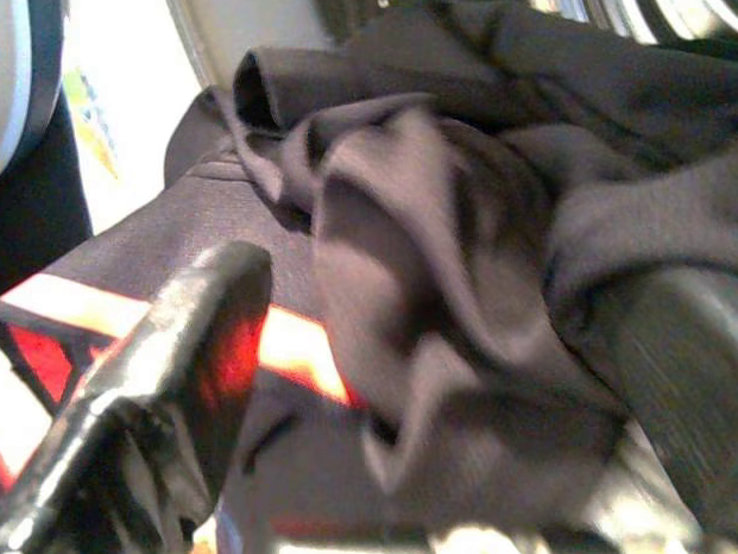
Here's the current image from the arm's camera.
I'd like the distance from the camera to the surface at column 443, row 93.
=> The camera is 14.0cm from the surface at column 443, row 93.
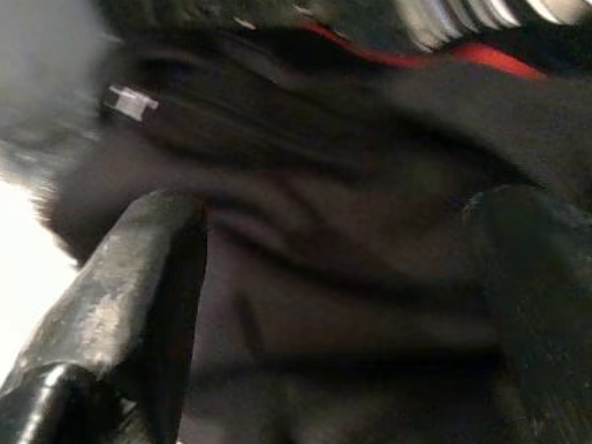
I'd like the distance from the camera to the surface at column 528, row 299.
=> The camera is 8.1cm from the surface at column 528, row 299.
